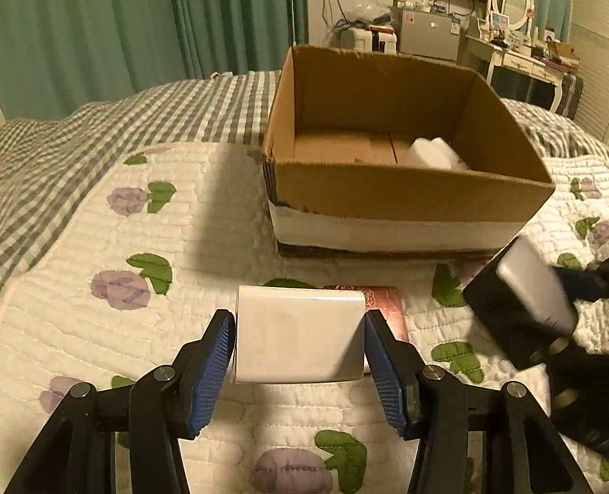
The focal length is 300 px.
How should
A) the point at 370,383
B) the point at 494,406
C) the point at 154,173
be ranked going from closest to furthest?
the point at 494,406
the point at 370,383
the point at 154,173

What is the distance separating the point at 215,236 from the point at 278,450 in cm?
17.9

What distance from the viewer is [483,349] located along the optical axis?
203 millimetres

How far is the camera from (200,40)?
5.519 ft

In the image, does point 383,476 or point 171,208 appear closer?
point 383,476

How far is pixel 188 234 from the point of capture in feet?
0.811

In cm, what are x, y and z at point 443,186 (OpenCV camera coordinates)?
(8.8, -3.8, 16.9)

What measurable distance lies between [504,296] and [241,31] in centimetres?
226.5

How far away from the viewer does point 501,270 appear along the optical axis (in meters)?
0.132

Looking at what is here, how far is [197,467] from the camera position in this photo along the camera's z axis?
0.430ft

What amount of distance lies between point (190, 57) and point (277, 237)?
86.43 inches

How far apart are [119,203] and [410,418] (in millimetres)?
298

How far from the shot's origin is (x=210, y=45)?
1.725 metres

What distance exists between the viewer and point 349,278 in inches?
9.55

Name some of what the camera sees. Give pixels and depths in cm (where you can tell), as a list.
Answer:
- white rectangular box (299, 335): 10.9 cm
- floral quilt (115, 296): 19.1 cm
- open cardboard box (405, 190): 17.3 cm
- grey checked blanket (43, 162)
- pink rose-patterned card (388, 304): 22.7 cm

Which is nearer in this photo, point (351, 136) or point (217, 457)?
point (217, 457)

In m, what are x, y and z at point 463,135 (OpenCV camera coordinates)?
(0.195, -0.135, 0.308)

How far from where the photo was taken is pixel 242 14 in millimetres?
1580
